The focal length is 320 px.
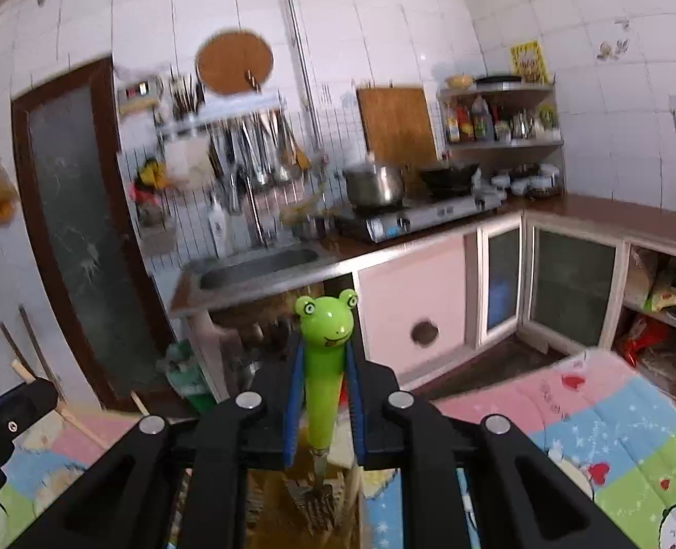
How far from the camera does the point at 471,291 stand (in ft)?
4.48

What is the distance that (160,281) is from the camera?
136.8 centimetres

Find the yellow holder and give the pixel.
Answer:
(301, 512)

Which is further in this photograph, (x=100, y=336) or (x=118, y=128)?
(x=100, y=336)

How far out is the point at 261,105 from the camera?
127.1 centimetres

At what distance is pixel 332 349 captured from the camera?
0.11m

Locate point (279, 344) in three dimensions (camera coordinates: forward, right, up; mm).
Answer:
(1470, -276, -331)

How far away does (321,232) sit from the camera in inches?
56.47

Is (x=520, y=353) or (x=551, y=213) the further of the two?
(x=520, y=353)

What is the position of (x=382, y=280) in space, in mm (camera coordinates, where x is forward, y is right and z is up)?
(1170, 164, -24)

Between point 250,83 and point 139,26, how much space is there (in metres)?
0.70

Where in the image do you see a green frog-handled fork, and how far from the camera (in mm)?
[324, 372], 115 mm

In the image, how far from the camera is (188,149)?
1119 mm

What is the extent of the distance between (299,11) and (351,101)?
1.919 feet

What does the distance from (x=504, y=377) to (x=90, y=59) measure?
8.376 ft

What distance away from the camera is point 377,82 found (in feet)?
4.87

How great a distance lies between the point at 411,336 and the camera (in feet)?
4.34

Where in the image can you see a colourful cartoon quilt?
(606, 439)

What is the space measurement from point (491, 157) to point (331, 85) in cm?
112.6

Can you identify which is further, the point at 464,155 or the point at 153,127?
the point at 464,155
